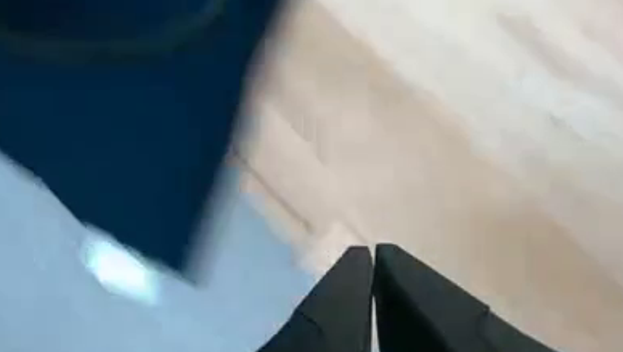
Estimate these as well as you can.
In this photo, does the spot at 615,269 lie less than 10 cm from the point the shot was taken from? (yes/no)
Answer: no
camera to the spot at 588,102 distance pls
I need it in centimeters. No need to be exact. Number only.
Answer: 17
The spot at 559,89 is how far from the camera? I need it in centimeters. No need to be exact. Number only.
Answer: 17
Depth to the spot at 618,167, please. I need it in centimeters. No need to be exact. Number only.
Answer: 16
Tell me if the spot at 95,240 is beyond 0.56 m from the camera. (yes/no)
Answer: no
